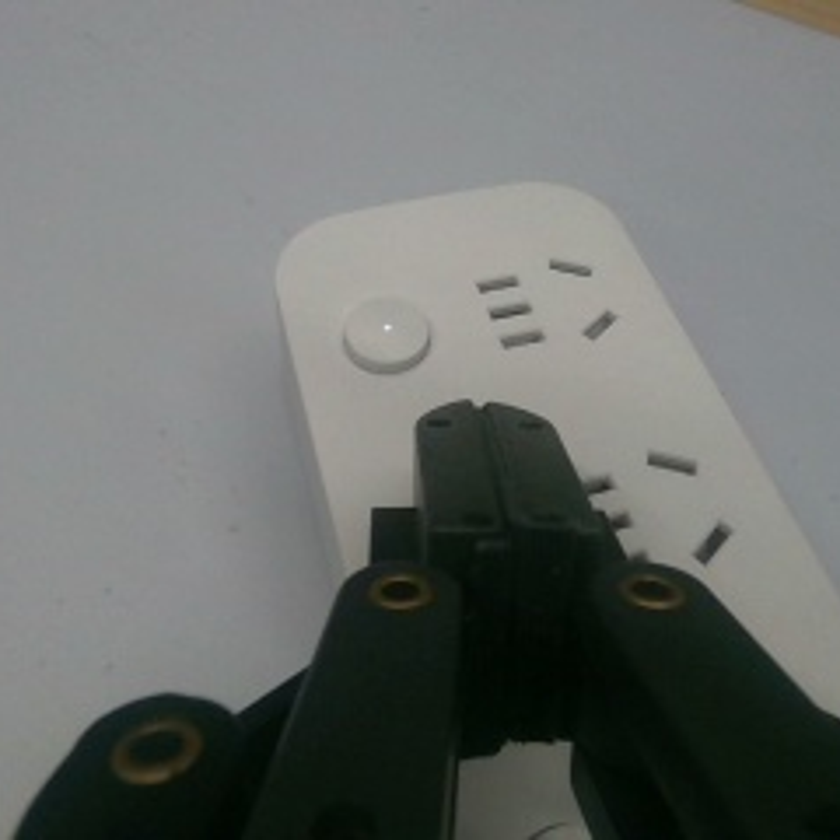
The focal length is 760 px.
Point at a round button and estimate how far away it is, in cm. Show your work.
Location: (386, 327)
Opposite edges: (344, 336), (428, 336)
Apparent size = 428 - 344 = 84 px
Real size ≈ 1.4 cm
Distance = focal length * real size / apparent size = 760 * 1.4 / 84 = 12.7 cm
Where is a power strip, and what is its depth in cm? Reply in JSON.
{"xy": [470, 295], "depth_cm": 13.3}
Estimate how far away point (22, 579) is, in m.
0.136
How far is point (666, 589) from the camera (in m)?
0.070
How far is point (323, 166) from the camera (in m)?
0.196
